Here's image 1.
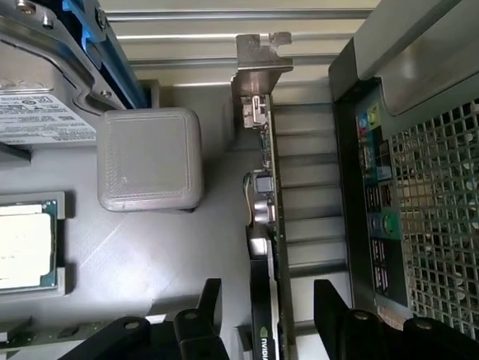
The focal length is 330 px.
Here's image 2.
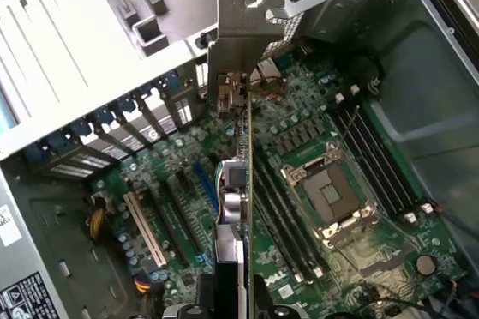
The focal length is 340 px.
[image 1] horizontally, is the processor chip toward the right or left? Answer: left
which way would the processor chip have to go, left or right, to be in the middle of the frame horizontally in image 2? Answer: left
